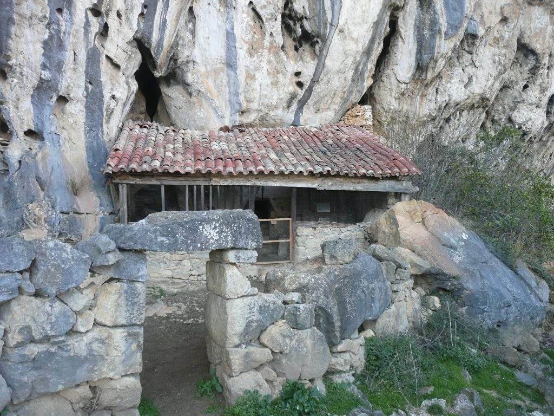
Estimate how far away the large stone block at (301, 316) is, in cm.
409.8
